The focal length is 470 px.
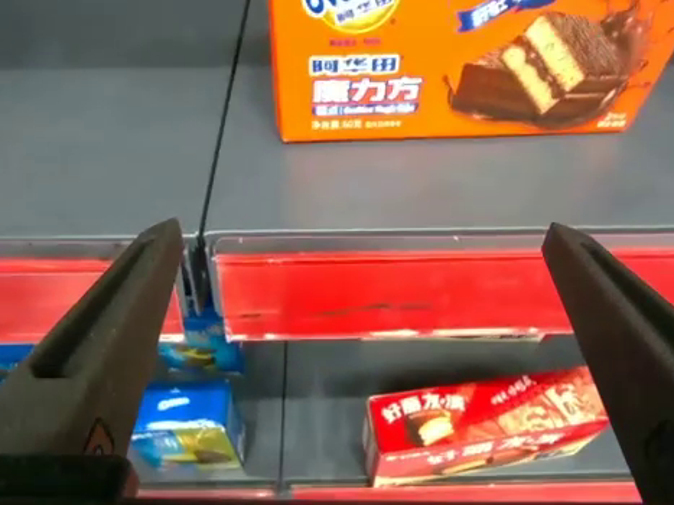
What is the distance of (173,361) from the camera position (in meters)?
0.52

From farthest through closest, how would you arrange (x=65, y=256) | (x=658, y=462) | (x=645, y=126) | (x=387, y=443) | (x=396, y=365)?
(x=396, y=365)
(x=387, y=443)
(x=645, y=126)
(x=65, y=256)
(x=658, y=462)

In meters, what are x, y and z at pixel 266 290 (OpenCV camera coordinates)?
(-0.031, 0.016, 0.204)

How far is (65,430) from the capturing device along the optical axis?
67 millimetres

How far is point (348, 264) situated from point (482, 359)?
45.6 cm

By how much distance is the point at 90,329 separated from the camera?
0.277 ft

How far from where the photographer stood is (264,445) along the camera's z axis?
1.782 feet

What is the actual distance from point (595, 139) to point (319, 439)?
438 mm

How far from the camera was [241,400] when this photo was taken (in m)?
0.57

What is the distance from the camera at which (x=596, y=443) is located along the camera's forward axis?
0.54 metres

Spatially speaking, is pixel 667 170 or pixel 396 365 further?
pixel 396 365

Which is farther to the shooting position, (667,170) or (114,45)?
(114,45)

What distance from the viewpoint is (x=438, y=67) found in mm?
212

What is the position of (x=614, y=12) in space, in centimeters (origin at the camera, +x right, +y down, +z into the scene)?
(11.6, -10.1, 19.7)

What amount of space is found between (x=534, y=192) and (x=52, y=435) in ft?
0.69

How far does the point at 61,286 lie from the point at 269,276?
0.09m

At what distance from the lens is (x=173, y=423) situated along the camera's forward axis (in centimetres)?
43.9

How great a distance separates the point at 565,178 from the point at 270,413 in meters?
0.45

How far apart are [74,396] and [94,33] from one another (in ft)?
1.01

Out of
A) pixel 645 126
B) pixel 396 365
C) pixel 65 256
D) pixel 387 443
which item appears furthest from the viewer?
pixel 396 365

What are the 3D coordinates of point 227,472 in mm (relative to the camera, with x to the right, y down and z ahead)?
(-122, 244, 522)

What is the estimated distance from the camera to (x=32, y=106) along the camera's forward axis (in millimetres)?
258

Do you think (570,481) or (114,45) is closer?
(114,45)
